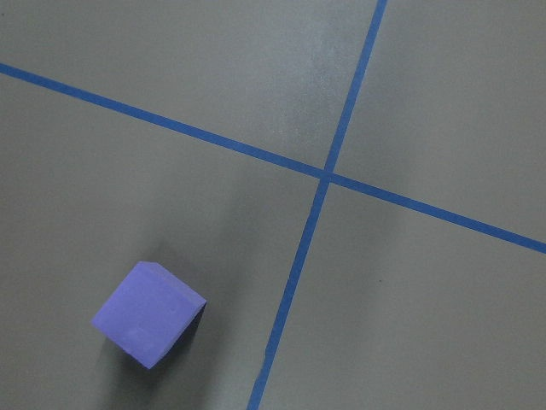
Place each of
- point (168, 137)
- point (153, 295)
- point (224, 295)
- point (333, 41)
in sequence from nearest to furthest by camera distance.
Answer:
1. point (153, 295)
2. point (224, 295)
3. point (168, 137)
4. point (333, 41)

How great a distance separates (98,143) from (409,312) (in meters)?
0.348

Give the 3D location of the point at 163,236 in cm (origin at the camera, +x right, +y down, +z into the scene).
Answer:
(-10.6, 3.2, 38.1)

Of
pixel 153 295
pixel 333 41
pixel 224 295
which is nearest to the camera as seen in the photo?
pixel 153 295

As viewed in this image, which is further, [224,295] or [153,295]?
[224,295]

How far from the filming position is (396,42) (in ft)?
1.405

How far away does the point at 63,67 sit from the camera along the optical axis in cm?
40.7

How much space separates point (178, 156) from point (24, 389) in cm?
25.3

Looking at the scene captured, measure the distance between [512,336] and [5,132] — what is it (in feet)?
1.763

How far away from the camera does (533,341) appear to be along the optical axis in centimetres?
38.0

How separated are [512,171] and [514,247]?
0.259ft

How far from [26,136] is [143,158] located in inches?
4.67

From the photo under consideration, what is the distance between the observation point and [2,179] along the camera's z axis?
0.383m

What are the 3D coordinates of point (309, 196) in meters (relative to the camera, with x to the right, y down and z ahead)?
(0.036, -0.007, 0.394)

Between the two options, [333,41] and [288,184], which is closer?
[288,184]

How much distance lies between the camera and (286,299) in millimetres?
376

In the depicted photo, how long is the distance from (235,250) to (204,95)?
16.4 centimetres

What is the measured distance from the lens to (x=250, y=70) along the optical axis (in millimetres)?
415

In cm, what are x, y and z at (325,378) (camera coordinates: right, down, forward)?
(4.8, 16.3, 36.5)

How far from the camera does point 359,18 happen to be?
43.2cm

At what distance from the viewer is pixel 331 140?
406 mm

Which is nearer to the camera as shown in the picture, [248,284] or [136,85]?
[248,284]

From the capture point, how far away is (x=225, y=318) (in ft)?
1.215
